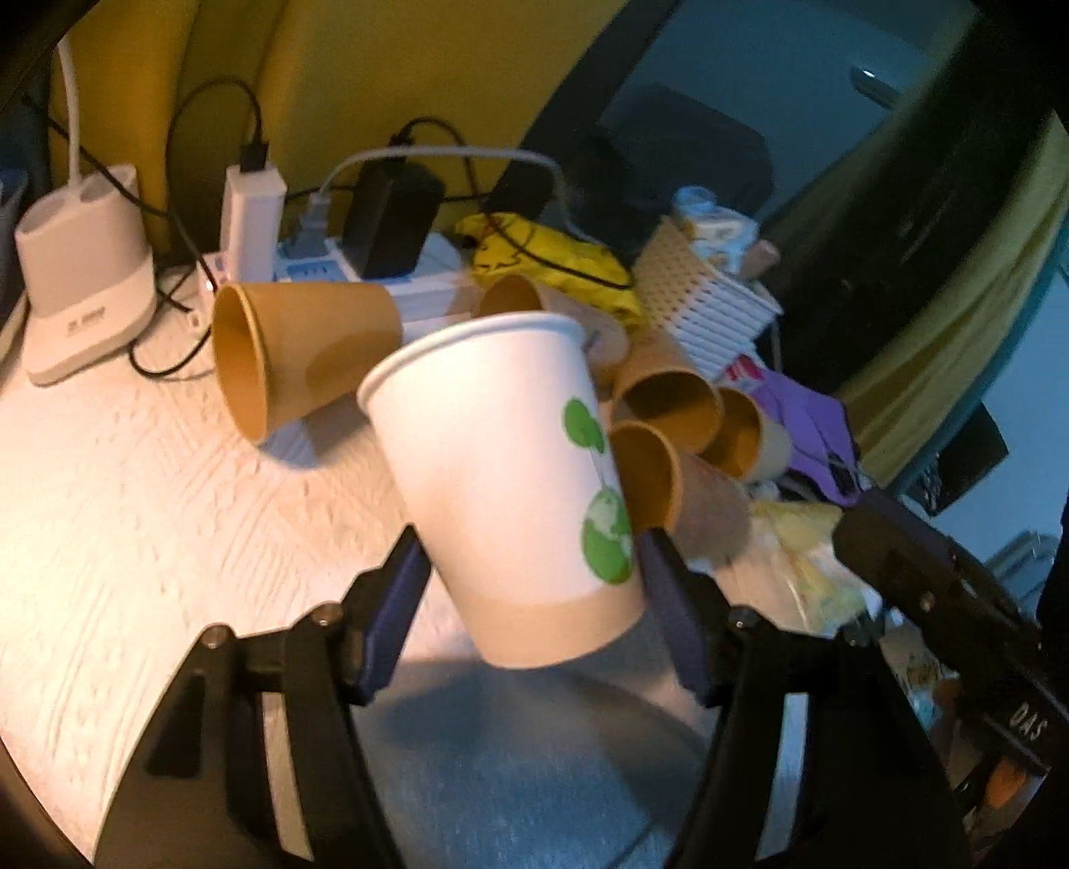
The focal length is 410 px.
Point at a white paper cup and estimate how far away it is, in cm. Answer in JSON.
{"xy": [484, 412], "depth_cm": 9.1}
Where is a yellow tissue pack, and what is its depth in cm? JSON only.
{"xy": [495, 257], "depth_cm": 25.0}
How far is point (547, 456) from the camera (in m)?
0.093
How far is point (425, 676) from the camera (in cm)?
13.3
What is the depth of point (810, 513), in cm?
25.1
